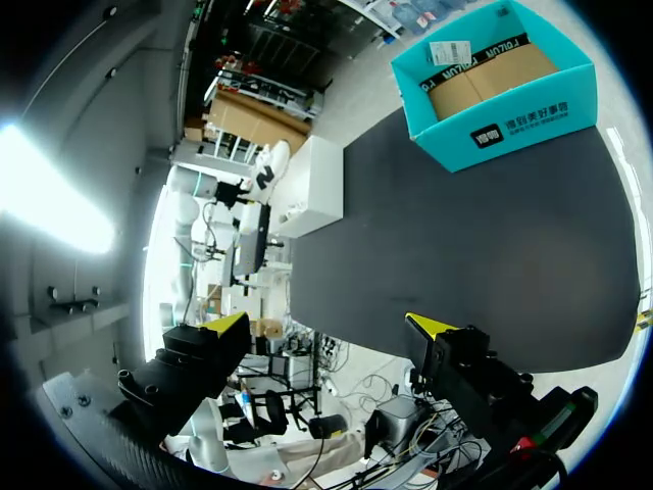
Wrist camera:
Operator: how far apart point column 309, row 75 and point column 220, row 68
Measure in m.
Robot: Approximately 2.4 meters.
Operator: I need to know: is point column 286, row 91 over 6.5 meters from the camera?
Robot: No.
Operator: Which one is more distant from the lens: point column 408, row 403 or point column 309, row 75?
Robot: Farther: point column 309, row 75
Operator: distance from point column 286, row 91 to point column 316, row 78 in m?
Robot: My estimate is 1.2 meters.
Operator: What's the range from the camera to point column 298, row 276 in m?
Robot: Point column 298, row 276 sits about 1.0 meters away.
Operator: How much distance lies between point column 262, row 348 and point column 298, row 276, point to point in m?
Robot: ~1.9 meters
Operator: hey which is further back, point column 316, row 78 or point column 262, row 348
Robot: Point column 316, row 78, by depth.
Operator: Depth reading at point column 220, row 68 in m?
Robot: It's 2.1 meters away.
